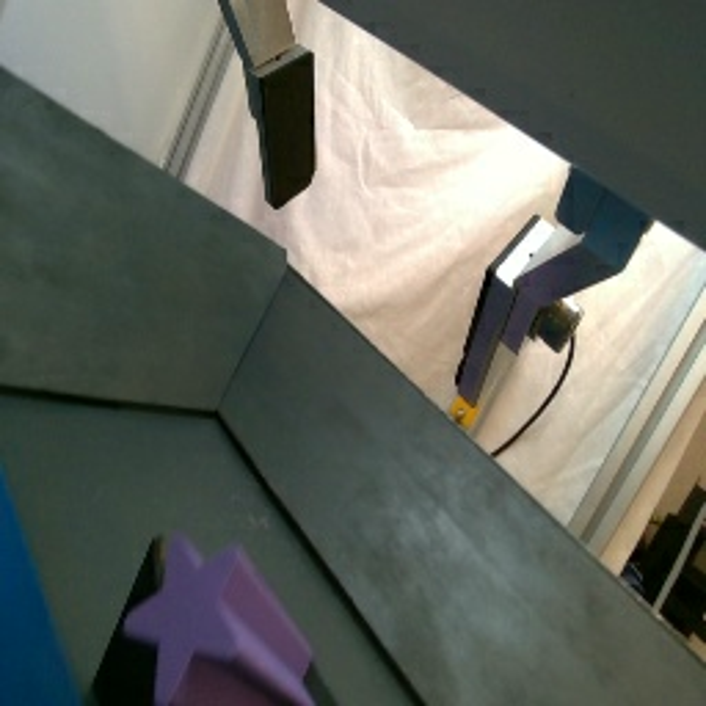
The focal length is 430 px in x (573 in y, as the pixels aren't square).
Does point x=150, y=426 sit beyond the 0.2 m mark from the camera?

yes

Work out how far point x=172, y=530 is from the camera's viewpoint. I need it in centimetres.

34.5 cm

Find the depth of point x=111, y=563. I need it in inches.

11.3 in

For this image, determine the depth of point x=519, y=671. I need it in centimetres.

37.0 cm

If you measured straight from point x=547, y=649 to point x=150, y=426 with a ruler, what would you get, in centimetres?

40.5 cm

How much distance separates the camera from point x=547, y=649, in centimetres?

37.9 cm

